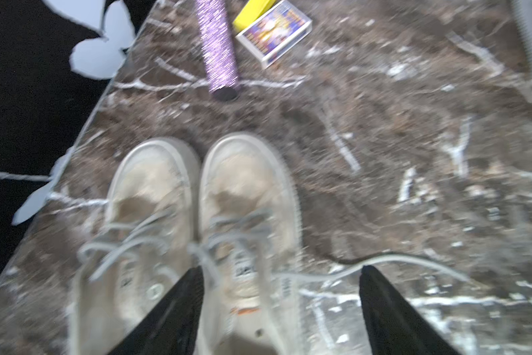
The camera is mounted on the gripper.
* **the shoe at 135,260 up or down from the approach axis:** Down
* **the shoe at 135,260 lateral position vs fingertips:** Left 10.8 centimetres
